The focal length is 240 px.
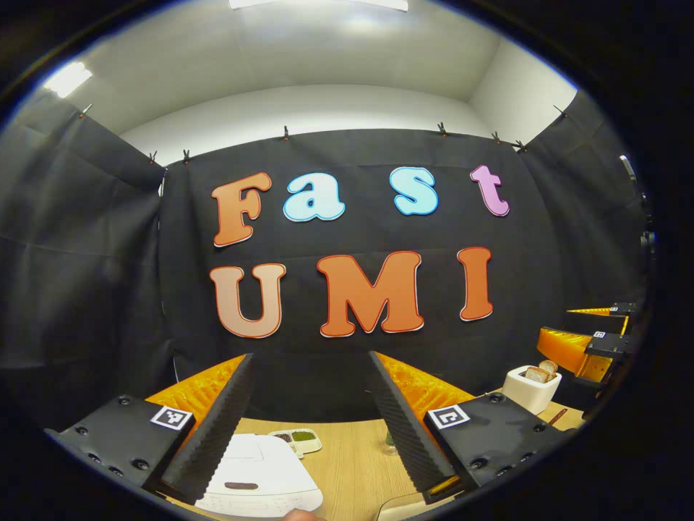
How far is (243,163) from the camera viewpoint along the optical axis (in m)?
0.97

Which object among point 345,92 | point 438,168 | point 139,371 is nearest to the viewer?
point 139,371

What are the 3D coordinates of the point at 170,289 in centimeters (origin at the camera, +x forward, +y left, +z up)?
(84.3, 81.4, -15.6)

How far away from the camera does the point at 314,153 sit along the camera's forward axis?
96.0cm

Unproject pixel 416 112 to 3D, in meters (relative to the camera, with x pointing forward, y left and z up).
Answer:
(1.158, -0.492, 1.068)

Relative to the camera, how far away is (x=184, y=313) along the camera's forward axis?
830 mm

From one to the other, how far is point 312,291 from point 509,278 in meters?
0.83

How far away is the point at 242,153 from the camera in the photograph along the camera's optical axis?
38.85 inches

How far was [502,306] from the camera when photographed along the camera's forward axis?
2.611 feet

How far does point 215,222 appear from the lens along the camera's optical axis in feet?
2.96

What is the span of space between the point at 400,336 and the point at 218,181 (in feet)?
3.68

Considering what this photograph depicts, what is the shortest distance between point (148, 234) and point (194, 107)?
4.228ft

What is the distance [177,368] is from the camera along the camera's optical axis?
0.78m

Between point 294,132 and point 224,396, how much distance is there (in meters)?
1.32

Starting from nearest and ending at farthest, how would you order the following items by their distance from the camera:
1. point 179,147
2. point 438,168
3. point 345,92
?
point 438,168 < point 179,147 < point 345,92

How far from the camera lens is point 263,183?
3.043 feet

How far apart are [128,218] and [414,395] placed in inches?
46.31

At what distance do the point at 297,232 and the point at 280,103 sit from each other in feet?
3.60

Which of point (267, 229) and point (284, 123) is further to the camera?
point (284, 123)

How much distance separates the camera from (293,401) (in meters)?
0.74

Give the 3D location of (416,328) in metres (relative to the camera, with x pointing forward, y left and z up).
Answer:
(0.776, -0.255, -0.274)

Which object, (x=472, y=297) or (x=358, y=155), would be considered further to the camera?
(x=358, y=155)

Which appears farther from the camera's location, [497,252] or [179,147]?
[179,147]
